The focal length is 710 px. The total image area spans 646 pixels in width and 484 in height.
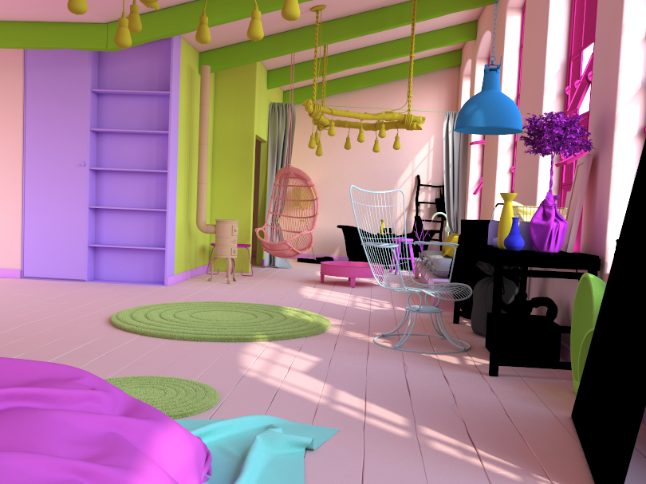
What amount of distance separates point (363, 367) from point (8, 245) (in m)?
5.86

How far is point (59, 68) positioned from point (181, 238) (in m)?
2.52

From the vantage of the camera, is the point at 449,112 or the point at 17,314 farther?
the point at 449,112

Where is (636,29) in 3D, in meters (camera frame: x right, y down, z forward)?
(1.96, -1.32, 4.46)

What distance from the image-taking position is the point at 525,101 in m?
7.26

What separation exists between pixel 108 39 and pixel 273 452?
19.9ft

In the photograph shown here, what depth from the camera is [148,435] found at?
7.75 feet

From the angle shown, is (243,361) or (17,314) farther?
(17,314)

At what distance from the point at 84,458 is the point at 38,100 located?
753cm

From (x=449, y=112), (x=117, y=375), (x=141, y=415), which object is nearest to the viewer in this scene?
(x=141, y=415)

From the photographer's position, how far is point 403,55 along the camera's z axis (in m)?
11.5

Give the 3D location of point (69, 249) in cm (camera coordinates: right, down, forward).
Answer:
(-311, 9, 865)

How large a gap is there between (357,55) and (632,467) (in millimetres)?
9446

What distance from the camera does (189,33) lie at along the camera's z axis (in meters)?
8.74

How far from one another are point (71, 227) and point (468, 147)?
640cm

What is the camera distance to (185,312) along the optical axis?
6.27 m

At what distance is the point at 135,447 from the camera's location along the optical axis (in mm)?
2215

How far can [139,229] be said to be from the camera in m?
8.84

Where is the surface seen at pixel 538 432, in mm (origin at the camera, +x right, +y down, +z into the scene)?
(1046, 924, 3417)

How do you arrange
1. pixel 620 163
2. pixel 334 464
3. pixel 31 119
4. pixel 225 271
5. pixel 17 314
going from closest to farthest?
pixel 334 464 → pixel 620 163 → pixel 17 314 → pixel 31 119 → pixel 225 271

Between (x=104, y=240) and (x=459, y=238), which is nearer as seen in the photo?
(x=459, y=238)

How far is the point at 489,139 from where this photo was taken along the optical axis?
952cm

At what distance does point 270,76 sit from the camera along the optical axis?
11.6 m
